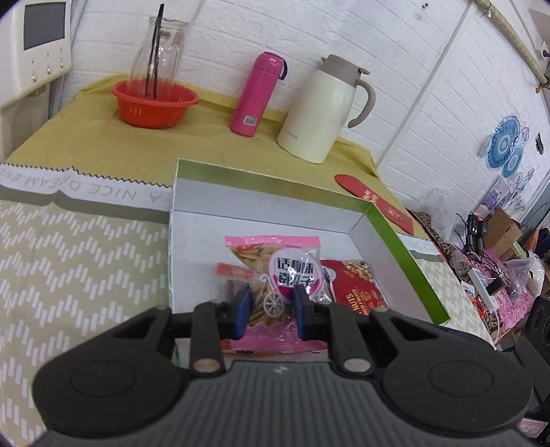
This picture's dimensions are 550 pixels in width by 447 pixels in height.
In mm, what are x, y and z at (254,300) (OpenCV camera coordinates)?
(-17, 42, 144)

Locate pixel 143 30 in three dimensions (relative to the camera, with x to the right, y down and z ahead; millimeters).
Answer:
(-311, -439, 374)

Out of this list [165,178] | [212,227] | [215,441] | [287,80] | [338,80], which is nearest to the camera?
[215,441]

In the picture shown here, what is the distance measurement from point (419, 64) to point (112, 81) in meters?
0.83

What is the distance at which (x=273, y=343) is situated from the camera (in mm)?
137

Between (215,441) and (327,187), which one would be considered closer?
(215,441)

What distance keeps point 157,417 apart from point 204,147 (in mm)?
446

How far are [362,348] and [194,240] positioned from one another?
228 mm

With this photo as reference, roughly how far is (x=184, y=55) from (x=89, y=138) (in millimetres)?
299

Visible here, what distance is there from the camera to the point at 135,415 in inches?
1.44

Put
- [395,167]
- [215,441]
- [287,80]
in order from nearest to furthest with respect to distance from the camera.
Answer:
[215,441] < [287,80] < [395,167]

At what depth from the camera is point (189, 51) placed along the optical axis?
0.45 m

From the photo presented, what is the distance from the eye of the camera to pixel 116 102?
421 mm

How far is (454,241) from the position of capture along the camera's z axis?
2.913ft

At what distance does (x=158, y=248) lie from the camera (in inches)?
9.23

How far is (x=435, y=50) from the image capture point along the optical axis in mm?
535

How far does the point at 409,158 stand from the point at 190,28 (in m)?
0.80

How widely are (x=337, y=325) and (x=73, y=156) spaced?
15.35 inches

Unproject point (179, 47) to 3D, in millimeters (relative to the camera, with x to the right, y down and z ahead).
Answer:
(-195, -342, 364)

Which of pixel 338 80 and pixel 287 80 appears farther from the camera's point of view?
pixel 287 80

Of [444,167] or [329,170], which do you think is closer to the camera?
[329,170]

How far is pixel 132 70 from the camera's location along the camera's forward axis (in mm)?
342

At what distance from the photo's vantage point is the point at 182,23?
1.036ft
